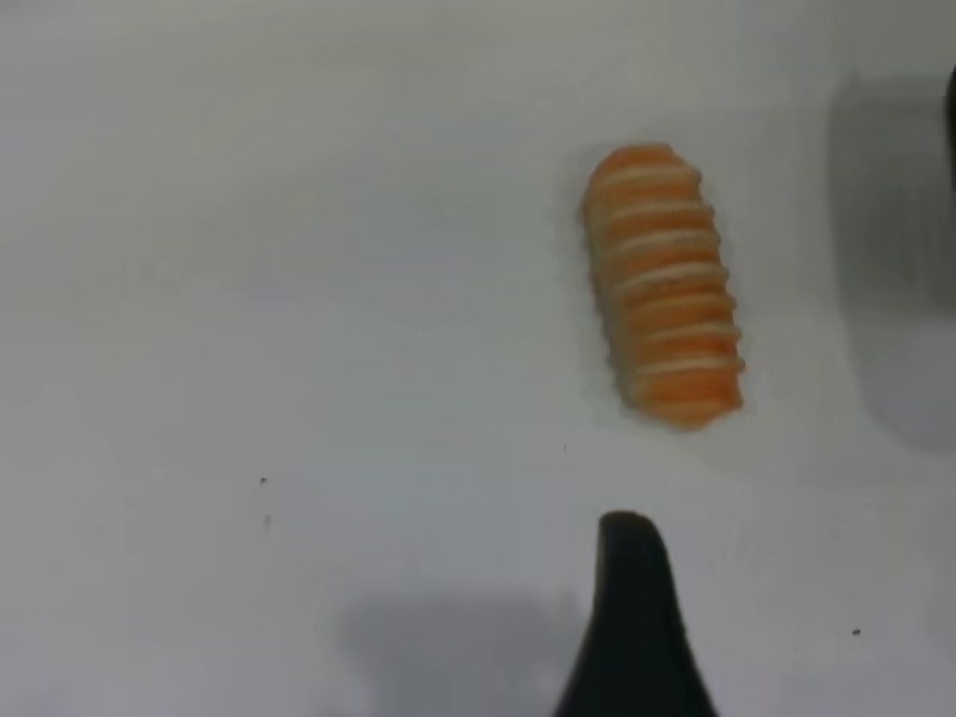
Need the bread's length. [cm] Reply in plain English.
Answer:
The length of the bread is about 14.8 centimeters.
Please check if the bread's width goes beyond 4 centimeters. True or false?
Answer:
true
